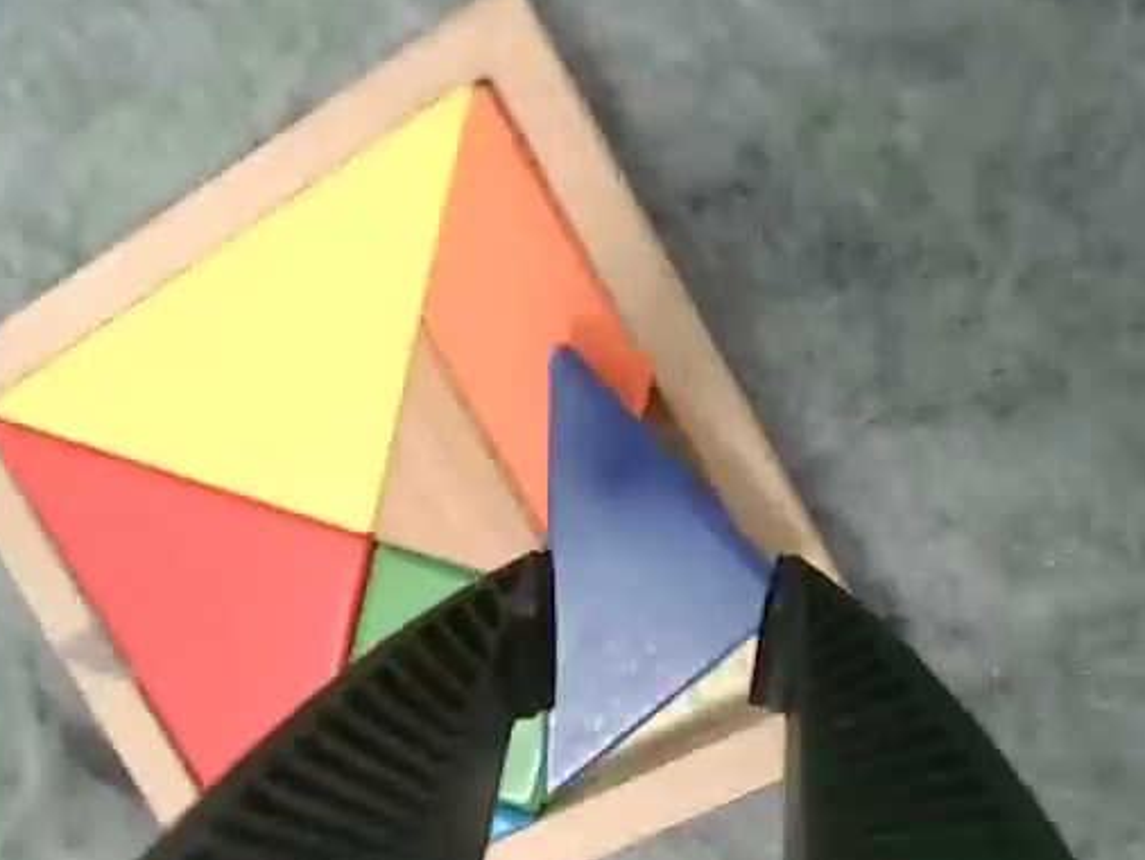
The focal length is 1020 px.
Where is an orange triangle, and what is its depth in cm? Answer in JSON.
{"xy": [517, 293], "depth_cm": 15.0}
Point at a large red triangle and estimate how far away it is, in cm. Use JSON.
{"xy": [225, 594], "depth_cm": 16.5}
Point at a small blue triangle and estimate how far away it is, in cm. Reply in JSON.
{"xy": [657, 571], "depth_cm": 14.7}
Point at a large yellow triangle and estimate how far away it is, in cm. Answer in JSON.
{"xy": [250, 379], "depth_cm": 15.9}
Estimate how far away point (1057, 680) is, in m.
0.151
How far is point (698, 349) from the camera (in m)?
0.149
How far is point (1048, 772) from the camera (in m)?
0.153
